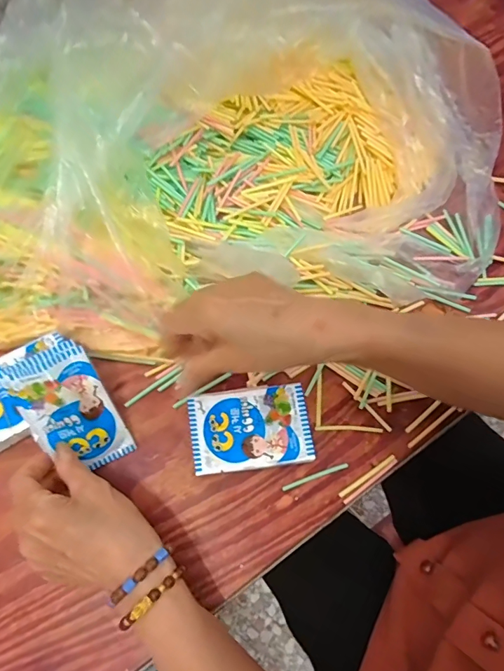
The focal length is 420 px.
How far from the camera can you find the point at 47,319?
0.384m

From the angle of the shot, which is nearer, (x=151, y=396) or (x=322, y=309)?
(x=322, y=309)

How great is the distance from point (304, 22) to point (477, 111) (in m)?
0.197

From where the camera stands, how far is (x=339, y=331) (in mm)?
281

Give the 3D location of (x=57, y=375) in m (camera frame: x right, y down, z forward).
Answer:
(-0.156, 0.034, 0.336)

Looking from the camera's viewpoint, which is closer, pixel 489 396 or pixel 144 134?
pixel 489 396

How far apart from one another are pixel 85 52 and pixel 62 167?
90 mm

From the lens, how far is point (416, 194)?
467 millimetres

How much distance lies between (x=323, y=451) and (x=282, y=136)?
349 mm

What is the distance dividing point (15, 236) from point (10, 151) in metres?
0.089

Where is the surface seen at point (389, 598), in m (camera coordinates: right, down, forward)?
(0.129, 0.247, 0.370)

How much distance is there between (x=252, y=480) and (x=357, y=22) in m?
0.476

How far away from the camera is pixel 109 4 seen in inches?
14.54

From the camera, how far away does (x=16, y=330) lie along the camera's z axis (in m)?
0.387

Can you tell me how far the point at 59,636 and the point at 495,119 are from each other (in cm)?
62.6

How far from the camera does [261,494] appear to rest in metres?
0.361

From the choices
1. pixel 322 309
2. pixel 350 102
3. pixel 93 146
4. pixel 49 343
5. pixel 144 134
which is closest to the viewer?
pixel 322 309

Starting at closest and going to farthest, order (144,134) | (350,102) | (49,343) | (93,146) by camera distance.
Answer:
(93,146) < (49,343) < (144,134) < (350,102)

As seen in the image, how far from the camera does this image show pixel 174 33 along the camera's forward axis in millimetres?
407

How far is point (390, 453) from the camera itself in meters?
0.377

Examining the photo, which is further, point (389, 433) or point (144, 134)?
point (144, 134)

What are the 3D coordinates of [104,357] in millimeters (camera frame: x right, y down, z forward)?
(-138, 23, 396)

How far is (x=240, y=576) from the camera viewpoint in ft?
1.095
